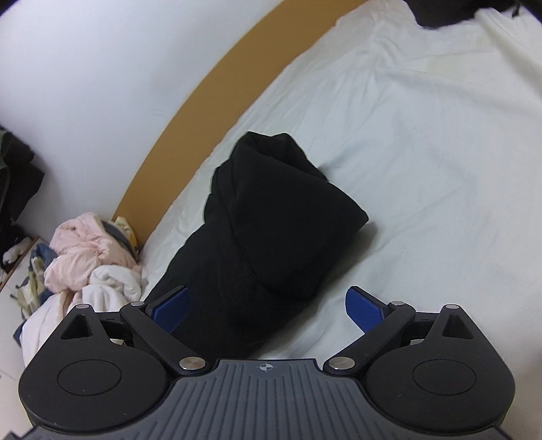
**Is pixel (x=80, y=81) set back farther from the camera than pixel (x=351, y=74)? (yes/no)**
Yes

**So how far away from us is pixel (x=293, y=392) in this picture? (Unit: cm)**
4.8 centimetres

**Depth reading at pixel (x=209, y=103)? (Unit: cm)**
87.7 centimetres

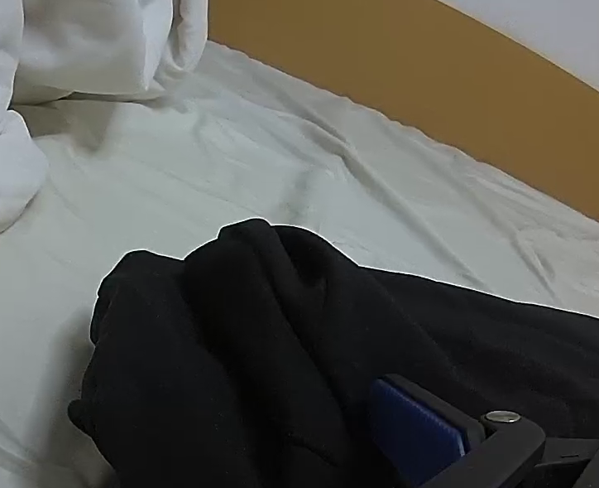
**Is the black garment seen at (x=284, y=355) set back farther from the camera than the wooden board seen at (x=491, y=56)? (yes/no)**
No

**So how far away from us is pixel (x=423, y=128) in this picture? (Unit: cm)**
103.1 centimetres

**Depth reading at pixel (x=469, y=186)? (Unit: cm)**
78.3 centimetres

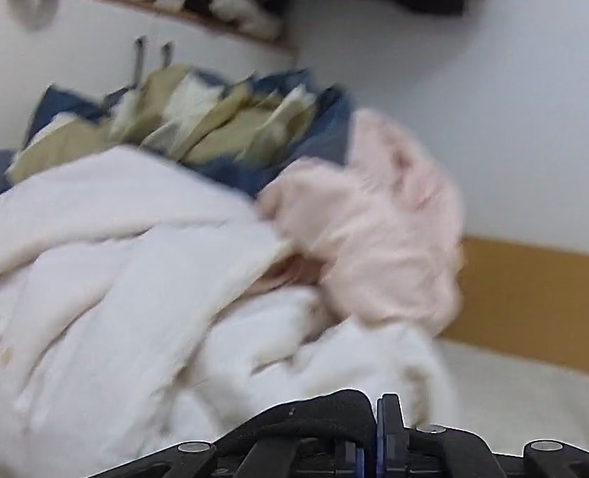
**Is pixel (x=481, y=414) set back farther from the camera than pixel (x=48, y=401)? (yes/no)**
Yes

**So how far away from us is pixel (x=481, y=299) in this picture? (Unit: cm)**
98.0 centimetres

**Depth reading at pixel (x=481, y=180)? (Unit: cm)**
100.5 centimetres

